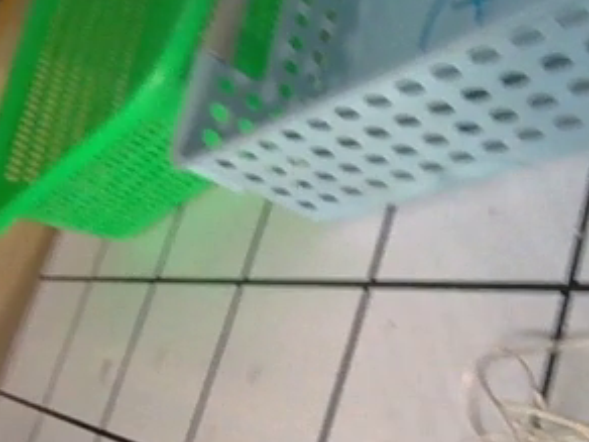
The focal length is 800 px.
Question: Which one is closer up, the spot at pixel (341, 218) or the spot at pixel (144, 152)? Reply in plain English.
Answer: In the comparison between the spot at pixel (341, 218) and the spot at pixel (144, 152), the closer to the camera is the spot at pixel (341, 218).

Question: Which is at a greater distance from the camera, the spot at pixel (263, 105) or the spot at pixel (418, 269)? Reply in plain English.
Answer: Of the spot at pixel (263, 105) and the spot at pixel (418, 269), the camera is farther from the spot at pixel (263, 105).

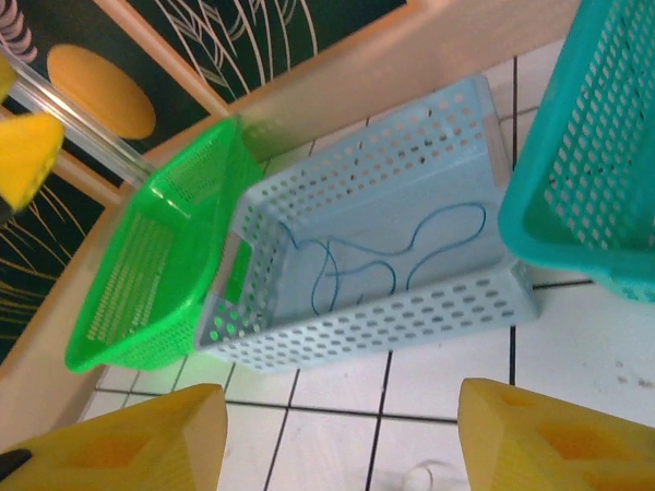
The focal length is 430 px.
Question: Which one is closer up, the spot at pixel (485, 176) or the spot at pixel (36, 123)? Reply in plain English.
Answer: In the comparison between the spot at pixel (485, 176) and the spot at pixel (36, 123), the closer to the camera is the spot at pixel (36, 123).

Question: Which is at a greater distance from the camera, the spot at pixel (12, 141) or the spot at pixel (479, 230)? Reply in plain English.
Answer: Of the spot at pixel (12, 141) and the spot at pixel (479, 230), the camera is farther from the spot at pixel (479, 230).

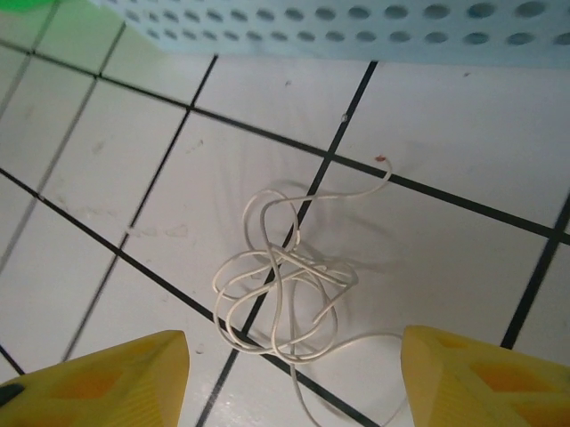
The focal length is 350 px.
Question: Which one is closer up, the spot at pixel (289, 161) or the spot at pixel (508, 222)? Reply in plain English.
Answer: In the comparison between the spot at pixel (289, 161) and the spot at pixel (508, 222), the closer to the camera is the spot at pixel (508, 222).

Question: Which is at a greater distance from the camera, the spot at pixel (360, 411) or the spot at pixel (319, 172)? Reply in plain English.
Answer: Of the spot at pixel (360, 411) and the spot at pixel (319, 172), the camera is farther from the spot at pixel (319, 172).

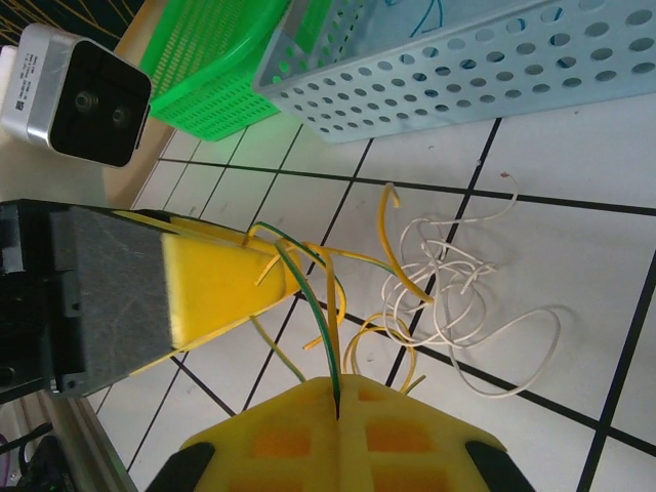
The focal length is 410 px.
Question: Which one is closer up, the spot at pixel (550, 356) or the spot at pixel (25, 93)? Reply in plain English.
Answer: In the comparison between the spot at pixel (550, 356) and the spot at pixel (25, 93), the closer to the camera is the spot at pixel (25, 93).

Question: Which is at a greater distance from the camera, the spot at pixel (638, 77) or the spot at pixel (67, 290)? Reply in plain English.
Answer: Of the spot at pixel (638, 77) and the spot at pixel (67, 290), the camera is farther from the spot at pixel (638, 77).

